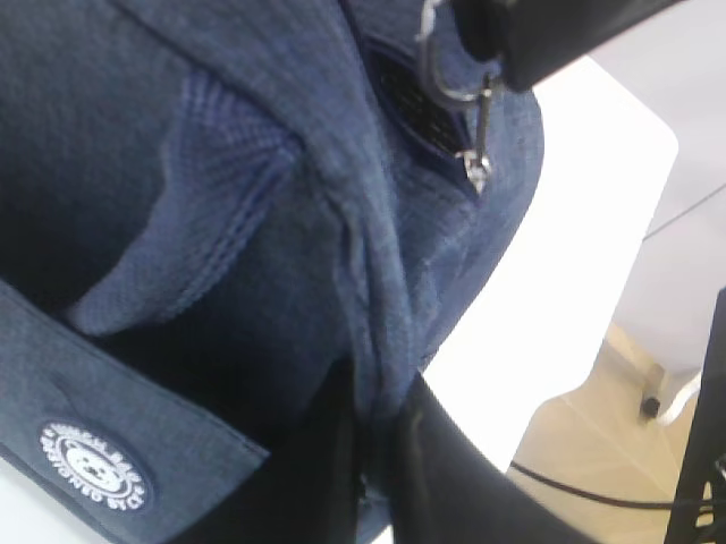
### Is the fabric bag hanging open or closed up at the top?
The bag is open, with its inside showing.

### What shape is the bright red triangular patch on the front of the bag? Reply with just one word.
Round

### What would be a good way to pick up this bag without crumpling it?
Grip it gently by its fabric handle and lift it slowly so that it keeps its shape.

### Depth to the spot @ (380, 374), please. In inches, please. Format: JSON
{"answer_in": 3.7}

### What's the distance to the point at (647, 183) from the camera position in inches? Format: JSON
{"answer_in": 22.2}

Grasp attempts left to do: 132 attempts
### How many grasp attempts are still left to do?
There are 132 grasp attempts left to do.

